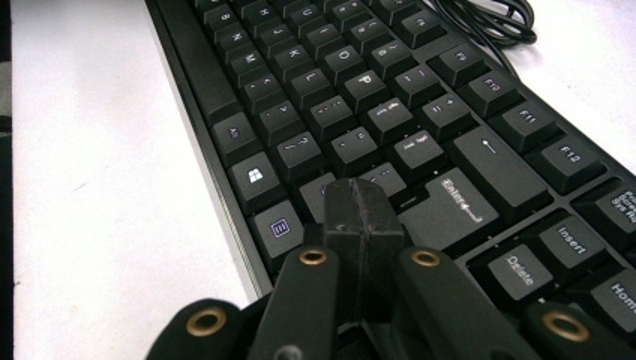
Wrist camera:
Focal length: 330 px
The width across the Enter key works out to 1.0 inches.
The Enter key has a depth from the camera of 4.2 inches.
